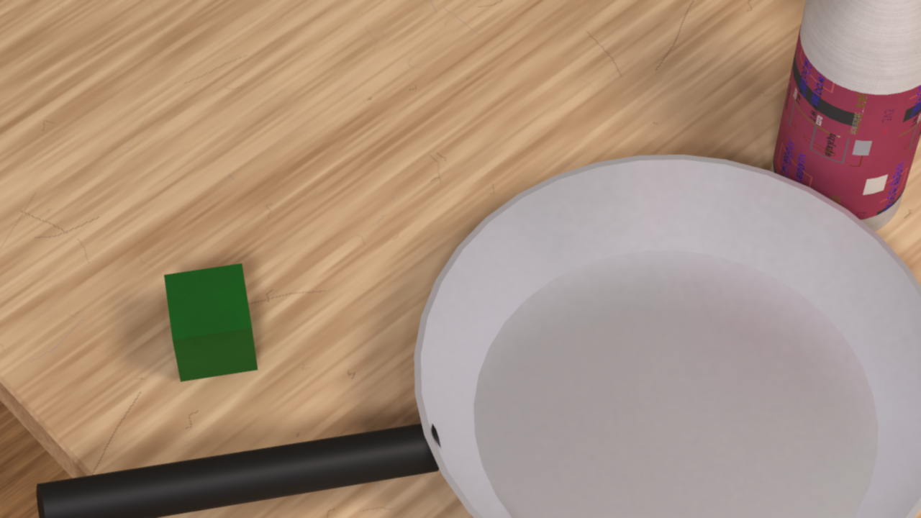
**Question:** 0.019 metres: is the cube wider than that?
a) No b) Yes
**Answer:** b)

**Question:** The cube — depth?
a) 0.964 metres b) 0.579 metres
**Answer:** a)

